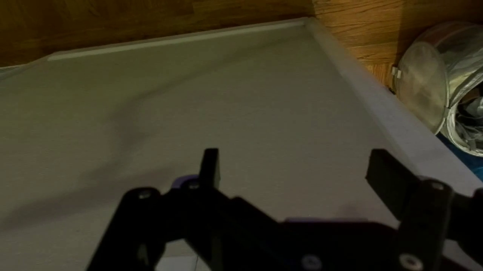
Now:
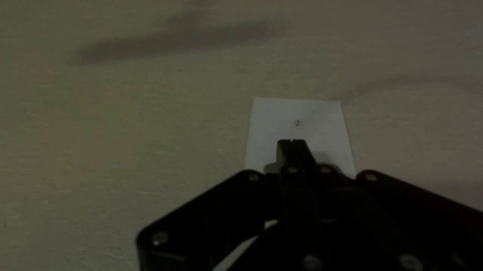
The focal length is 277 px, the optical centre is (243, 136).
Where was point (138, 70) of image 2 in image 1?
[41, 236]
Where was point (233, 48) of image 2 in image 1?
hidden
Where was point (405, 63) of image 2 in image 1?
[266, 204]
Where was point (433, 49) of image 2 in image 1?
[294, 185]
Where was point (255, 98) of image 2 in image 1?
hidden
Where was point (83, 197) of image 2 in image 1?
out of view
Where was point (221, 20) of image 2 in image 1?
[132, 170]
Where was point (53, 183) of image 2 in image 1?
out of view
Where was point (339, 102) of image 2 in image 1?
[195, 255]
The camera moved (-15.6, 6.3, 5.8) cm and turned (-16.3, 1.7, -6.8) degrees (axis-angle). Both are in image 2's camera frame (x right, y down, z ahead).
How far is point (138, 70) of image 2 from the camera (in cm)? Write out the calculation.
Match in image 1: (41, 236)
Lens distortion: small
Without the rotation = (41, 236) rotated by (16.3, -1.7, 6.8) degrees = (32, 131)
Parallax in x = 32 - 138 = -106 px
Pixels from centre = 32 - 243 = -211 px
Depth = (focal length * move right - pixels from centre * move ahead) / parallax = (277 * (-15.6) - (-211) * 5.8) / (-106) = (-4321.2 - (-1223.8)) / (-106) = -3097.4 / (-106) = 29.2 cm
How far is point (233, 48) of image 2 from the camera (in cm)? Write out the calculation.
Match in image 1: hidden, so can't triangulate
Depth ≈ 32.0 cm
